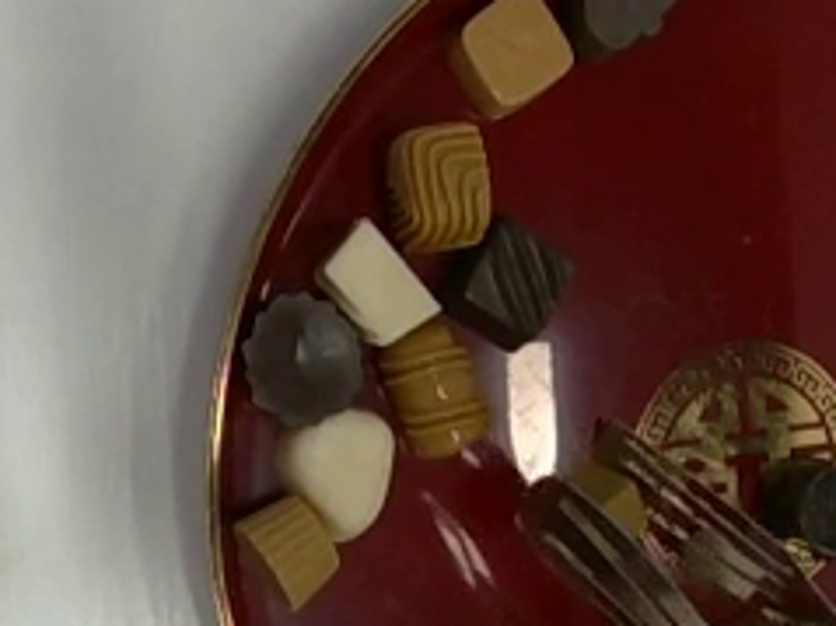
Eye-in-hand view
[request] To centre the round red plate @ (795, 208) in a zoomed-in view, which direction should the view window pan, left or right?
[reply] right
[request] Which way should the camera pan to push the round red plate @ (795, 208) further from the centre of the view, left or right?
[reply] left
